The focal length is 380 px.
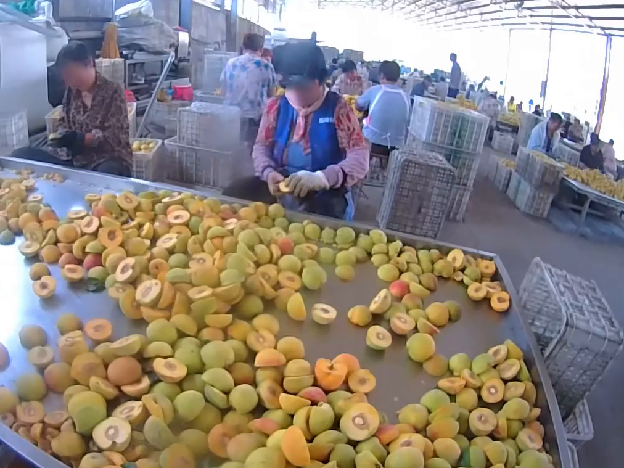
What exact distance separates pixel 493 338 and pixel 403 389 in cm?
33.5

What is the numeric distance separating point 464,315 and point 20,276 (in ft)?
4.10

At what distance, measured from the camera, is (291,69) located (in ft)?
4.39

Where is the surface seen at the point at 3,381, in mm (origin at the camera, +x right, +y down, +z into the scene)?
(-559, 299, 497)

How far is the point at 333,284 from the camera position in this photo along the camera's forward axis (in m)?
1.09

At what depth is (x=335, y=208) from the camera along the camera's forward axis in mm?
1481

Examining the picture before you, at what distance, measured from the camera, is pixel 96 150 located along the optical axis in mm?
1589

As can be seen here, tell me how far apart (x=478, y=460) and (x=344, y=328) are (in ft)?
1.52

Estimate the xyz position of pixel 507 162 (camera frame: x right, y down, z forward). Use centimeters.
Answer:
(240.7, -79.5, 405.6)

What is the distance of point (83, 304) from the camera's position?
2.494 ft

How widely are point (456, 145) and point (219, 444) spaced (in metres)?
2.60

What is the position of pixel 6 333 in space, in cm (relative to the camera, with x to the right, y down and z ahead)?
(-66.0, 23.9, 61.3)

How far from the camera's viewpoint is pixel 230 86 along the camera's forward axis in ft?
9.90

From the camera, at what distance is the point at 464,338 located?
91.3 cm

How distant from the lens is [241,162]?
2696 millimetres

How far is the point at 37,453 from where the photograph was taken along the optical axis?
14.98 inches
